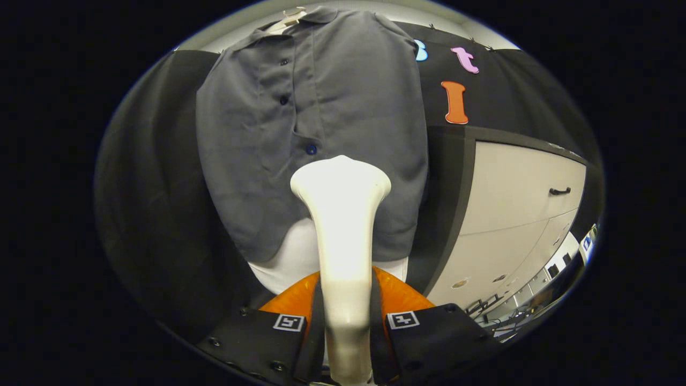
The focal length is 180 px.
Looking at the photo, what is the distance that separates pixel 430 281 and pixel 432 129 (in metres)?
0.317

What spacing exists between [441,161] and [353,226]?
17.4 cm

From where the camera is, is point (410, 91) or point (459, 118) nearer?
point (410, 91)

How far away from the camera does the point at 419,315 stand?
62mm

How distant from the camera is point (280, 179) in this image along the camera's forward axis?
255mm

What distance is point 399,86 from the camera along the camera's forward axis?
0.621 ft

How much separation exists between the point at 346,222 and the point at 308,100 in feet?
0.699

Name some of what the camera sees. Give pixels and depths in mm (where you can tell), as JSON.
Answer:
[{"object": "black handle", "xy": [559, 192]}, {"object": "white cabinet", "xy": [514, 214]}, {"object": "grey button-up shirt", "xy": [327, 134], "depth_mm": 229}, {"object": "pale hanger", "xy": [292, 15]}, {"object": "white garment steamer", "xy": [343, 241], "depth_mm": 121}, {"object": "black wall cloth", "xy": [150, 203]}]

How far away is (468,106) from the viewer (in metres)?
0.712

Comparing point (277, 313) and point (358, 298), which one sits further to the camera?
point (358, 298)

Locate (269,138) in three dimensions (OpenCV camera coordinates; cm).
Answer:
(-11.9, -10.9, 23.4)

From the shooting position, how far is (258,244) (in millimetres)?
292

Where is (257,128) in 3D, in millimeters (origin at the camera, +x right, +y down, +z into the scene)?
(-143, -130, 229)

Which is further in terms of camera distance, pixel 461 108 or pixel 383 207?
pixel 461 108

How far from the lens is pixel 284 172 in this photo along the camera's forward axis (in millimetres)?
251

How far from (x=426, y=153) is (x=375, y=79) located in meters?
0.144

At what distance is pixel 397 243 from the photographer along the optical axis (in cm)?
25.9

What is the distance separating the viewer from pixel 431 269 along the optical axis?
0.906 ft
